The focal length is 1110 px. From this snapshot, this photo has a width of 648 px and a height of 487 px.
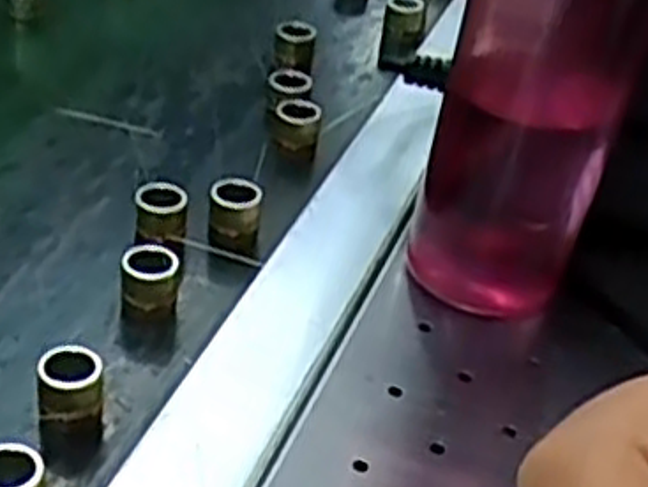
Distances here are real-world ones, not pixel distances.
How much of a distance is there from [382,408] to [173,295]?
8.5 centimetres

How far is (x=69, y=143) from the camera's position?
1.639 ft

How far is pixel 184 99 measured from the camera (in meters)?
0.559

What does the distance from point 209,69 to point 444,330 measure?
0.794 ft

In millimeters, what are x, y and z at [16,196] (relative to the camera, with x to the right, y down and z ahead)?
(-127, -19, 455)

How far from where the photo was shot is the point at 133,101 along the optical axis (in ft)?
1.774

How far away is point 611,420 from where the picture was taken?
0.168 meters

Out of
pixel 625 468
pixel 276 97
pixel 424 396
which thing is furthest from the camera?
pixel 276 97

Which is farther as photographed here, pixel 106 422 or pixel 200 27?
pixel 200 27

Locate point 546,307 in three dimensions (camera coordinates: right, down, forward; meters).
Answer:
(0.084, 0.025, 0.427)

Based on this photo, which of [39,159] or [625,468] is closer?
[625,468]

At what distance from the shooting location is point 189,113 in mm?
547

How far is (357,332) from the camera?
0.394m

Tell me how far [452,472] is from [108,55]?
1.064 feet

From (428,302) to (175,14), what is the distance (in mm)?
285

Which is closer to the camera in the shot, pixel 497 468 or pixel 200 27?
pixel 497 468

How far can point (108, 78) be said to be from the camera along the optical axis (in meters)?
0.557

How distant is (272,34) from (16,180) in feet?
0.617

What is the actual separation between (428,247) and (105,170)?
0.480 ft

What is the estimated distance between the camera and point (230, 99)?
1.841 ft

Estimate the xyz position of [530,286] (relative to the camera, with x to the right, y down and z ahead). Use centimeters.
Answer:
(8.0, 1.7, 43.7)

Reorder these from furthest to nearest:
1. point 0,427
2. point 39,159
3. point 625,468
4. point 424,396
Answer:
1. point 39,159
2. point 424,396
3. point 0,427
4. point 625,468

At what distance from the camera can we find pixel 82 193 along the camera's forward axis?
466mm
